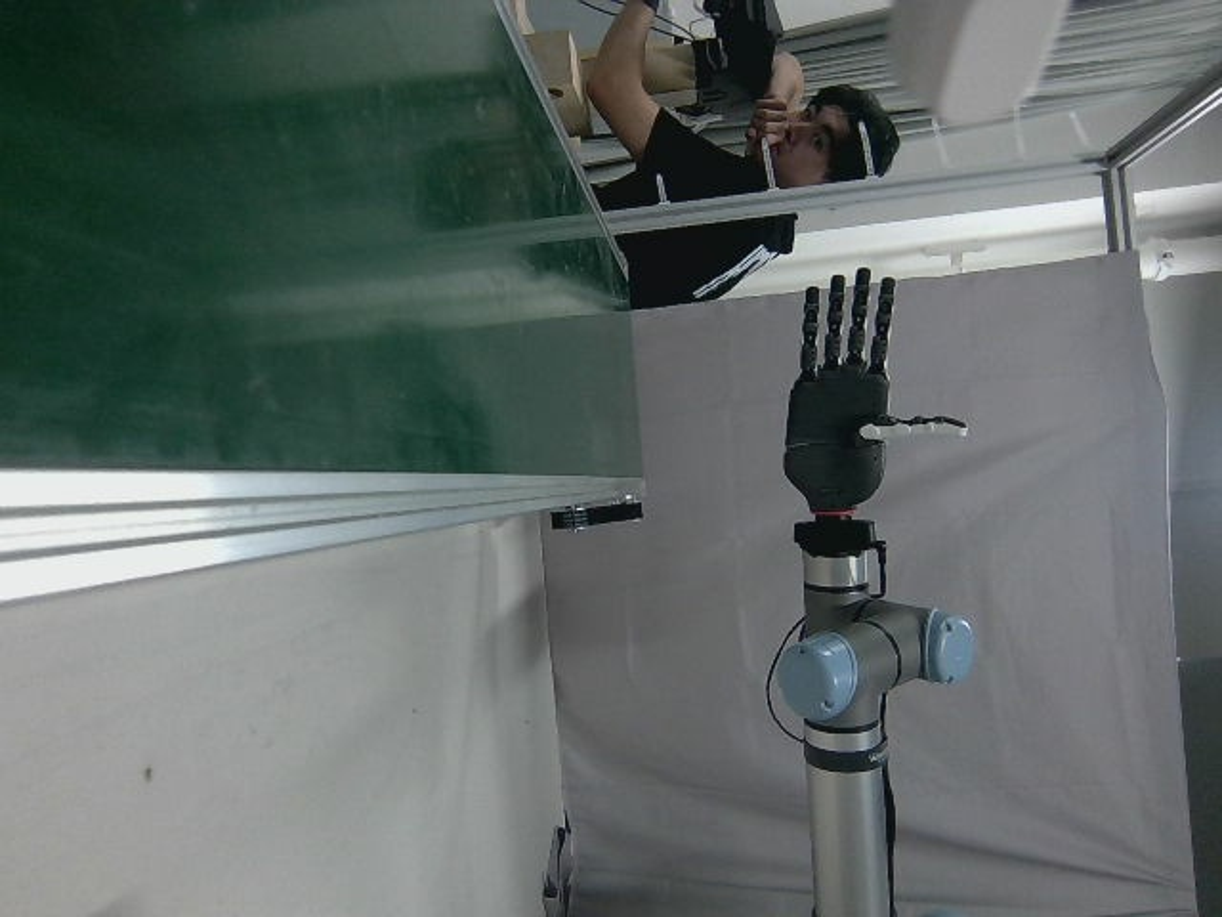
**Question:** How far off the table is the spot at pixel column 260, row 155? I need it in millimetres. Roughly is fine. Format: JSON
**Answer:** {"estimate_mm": 0}

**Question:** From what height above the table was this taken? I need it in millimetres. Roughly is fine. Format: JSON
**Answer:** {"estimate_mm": 100}

